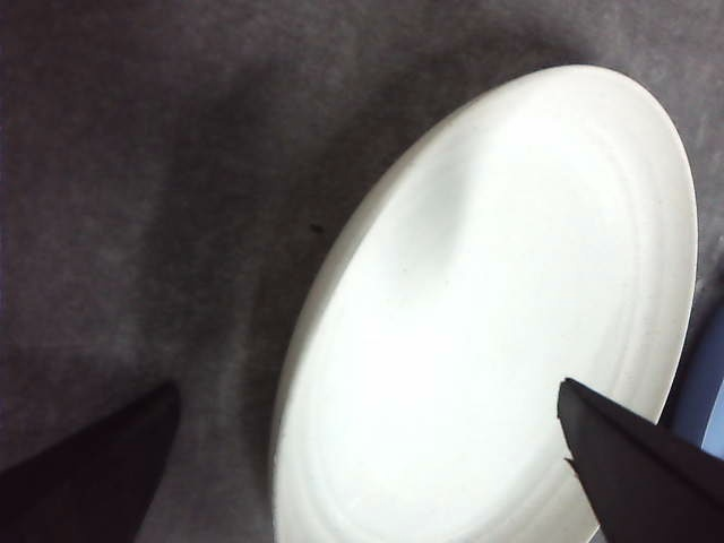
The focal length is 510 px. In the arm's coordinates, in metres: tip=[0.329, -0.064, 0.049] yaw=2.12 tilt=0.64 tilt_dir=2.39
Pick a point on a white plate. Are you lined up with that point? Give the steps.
White plate: at (488, 318)
Going straight down, the gripper lands at: (322, 364)
Gap right in the picture ≈ 0.070 m
Gap up in the picture ≈ 0.000 m
Picture right, in the arm's axes = (cos(yaw), sin(yaw)) = (cos(2.12), sin(2.12)) = (-0.522, 0.853)
Picture up, in the arm's axes = (-sin(yaw), cos(yaw)) = (-0.853, -0.522)
Move = gap right × picture right + gap up × picture up = 0.070 × (-0.522, 0.853) + 0.000 × (-0.853, -0.522) = (-0.037, 0.060) m
Target = tip + move = (0.329, -0.064) + (-0.037, 0.060) = (0.292, -0.004) m
Length of the move = √((-0.037)² + 0.060²) = 0.070 m
Lined up (within 0.02 m)? 0.070 ≥ 0.02, so no
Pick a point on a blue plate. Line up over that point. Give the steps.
Blue plate: at (706, 385)
Going straight down, the gripper lands at: (322, 364)
Gap right in the picture ≈ 0.246 m
Gap up in the picture ≈ -0.068 m
Picture right, in the arm's axes = (cos(yaw), sin(yaw)) = (cos(2.12), sin(2.12)) = (-0.522, 0.853)
Picture up, in the arm's axes = (-sin(yaw), cos(yaw)) = (-0.853, -0.522)
Move = gap right × picture right + gap up × picture up = 0.246 × (-0.522, 0.853) + (-0.068) × (-0.853, -0.522) = (-0.070, 0.245) m
Target = tip + move = (0.329, -0.064) + (-0.070, 0.245) = (0.259, 0.181) m
Length of the move = √((-0.070)² + 0.245²) = 0.255 m
Lined up to begin with (within 0.02 m)? 0.255 ≥ 0.02, so no
